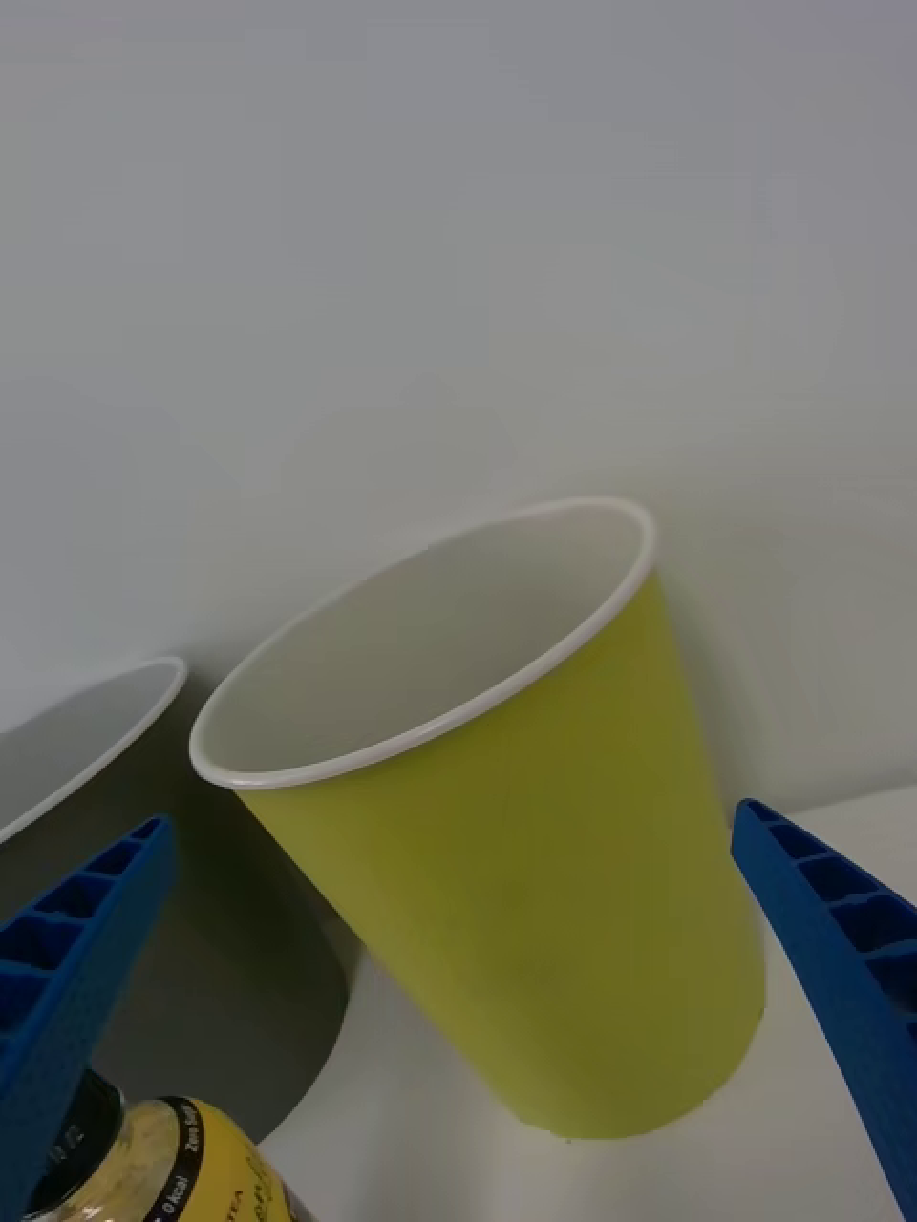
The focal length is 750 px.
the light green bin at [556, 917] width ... 16.6cm
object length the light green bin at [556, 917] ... 27.7cm
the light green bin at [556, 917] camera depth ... 26.0cm
